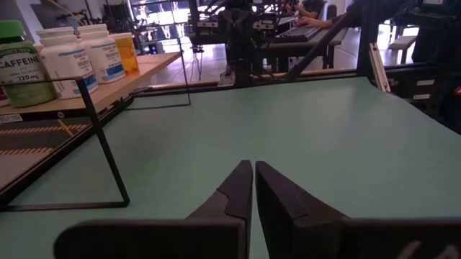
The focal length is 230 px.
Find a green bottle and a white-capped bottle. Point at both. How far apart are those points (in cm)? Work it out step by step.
Green bottle: pixel (21, 68), depth ≈ 27.0 cm
White-capped bottle: pixel (99, 45), depth ≈ 34.4 cm
Difference across the image ≈ 7.3 cm
Depth difference = 34.4 - 27.0 = 7.4 cm
Distance = √(difference across the image² + depth difference²) = √(7.3² + 7.4²) = 10.4 cm
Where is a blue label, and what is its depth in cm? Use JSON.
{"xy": [116, 71], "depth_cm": 37.7}
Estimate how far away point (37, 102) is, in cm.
28.1
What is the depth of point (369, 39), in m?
0.68
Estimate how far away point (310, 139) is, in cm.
44.4
